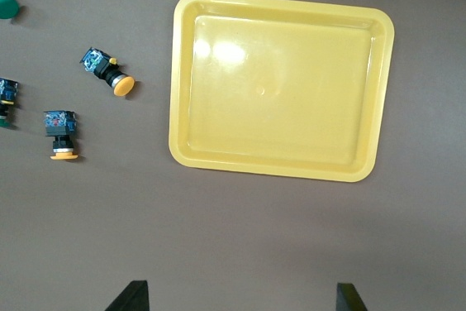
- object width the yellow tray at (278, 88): 33.6 cm.
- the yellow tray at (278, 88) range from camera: 52.5 cm.
